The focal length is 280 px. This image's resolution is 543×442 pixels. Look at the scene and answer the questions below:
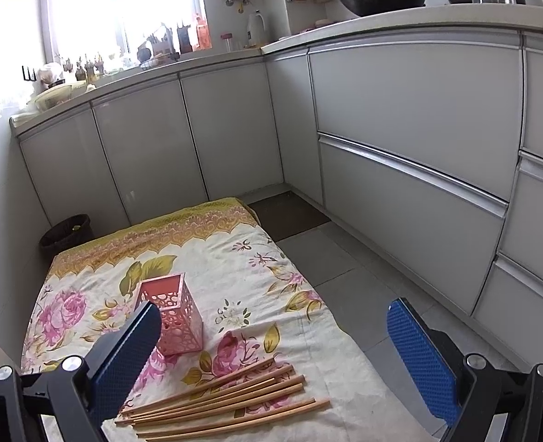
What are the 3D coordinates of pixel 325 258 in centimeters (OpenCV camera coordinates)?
(20.0, 13.9, 102.7)

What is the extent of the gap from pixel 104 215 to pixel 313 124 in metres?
1.004

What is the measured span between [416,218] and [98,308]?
0.788 metres

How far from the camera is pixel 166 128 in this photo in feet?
3.722

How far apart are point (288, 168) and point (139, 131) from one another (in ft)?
2.379

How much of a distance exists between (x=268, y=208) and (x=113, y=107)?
0.891 meters

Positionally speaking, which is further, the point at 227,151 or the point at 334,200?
the point at 227,151

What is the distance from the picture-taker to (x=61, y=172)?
3.268 ft

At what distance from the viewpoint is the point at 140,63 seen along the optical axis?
1.401 m

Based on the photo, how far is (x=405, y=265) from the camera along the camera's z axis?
30.69 inches

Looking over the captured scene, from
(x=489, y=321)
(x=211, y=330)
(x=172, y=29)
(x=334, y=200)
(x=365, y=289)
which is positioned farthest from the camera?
(x=172, y=29)

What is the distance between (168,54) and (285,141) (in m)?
0.866

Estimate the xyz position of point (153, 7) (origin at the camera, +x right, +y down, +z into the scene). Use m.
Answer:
(-0.770, -1.387, 1.329)

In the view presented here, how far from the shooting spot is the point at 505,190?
0.403 meters

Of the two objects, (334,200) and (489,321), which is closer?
(489,321)

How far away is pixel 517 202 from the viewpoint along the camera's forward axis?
380 millimetres

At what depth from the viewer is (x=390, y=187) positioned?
0.746 meters

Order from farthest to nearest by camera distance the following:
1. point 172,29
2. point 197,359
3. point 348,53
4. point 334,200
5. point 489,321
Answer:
point 172,29
point 334,200
point 348,53
point 489,321
point 197,359

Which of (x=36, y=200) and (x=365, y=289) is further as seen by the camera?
(x=36, y=200)

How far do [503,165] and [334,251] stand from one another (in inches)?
28.49

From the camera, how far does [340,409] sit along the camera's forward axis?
27.4cm

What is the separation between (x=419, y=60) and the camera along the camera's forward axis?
1.583ft

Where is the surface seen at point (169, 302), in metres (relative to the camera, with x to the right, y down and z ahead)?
(-0.163, 0.129, 0.418)
